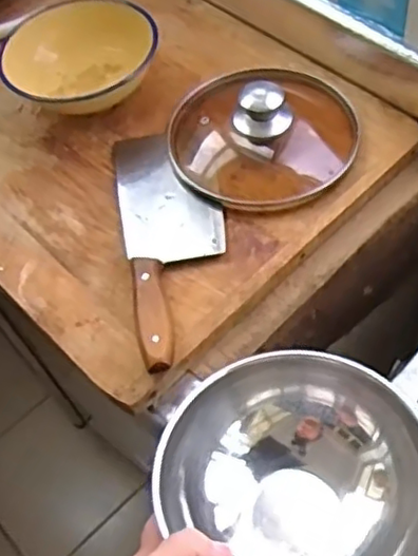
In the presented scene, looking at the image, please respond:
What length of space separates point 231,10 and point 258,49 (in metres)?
0.085

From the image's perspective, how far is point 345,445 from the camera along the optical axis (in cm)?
44.3

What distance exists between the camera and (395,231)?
710mm

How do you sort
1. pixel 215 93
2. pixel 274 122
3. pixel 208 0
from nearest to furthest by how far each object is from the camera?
pixel 274 122 → pixel 215 93 → pixel 208 0

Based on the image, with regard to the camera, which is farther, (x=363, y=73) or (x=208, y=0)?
(x=208, y=0)

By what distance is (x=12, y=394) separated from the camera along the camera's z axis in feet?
4.829

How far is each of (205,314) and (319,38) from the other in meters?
0.391

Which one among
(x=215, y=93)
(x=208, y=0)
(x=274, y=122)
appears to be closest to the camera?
(x=274, y=122)

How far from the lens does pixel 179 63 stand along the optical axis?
2.702ft

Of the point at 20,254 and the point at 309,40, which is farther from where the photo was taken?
the point at 309,40

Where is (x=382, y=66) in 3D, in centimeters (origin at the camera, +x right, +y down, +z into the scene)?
(19.5, -23.7, 73.5)

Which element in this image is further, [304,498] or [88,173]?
[304,498]

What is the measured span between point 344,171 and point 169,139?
198mm

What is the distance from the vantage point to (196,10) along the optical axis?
2.928ft

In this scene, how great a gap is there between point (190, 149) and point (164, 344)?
0.270 m

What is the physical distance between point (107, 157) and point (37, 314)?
0.201m

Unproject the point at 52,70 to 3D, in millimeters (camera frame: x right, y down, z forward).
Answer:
(-178, -239, 787)

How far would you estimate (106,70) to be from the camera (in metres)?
0.820

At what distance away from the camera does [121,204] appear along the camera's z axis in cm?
71.3

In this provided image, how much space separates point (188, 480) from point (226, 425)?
4.2 cm

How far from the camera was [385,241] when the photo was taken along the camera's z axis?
70.7 centimetres

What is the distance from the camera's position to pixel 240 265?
0.662m

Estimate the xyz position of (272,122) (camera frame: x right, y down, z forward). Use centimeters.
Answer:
(6.8, -16.5, 70.8)
